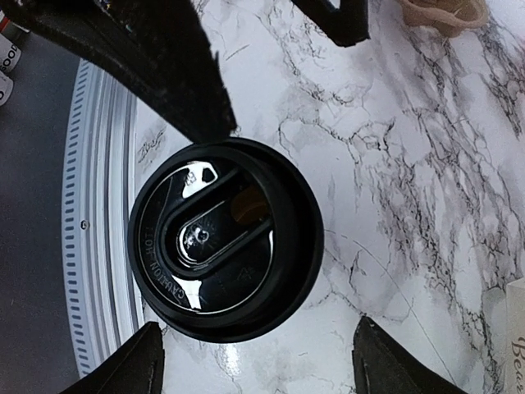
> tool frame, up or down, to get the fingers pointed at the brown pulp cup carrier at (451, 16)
up
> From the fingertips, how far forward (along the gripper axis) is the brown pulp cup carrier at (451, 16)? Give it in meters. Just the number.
0.161
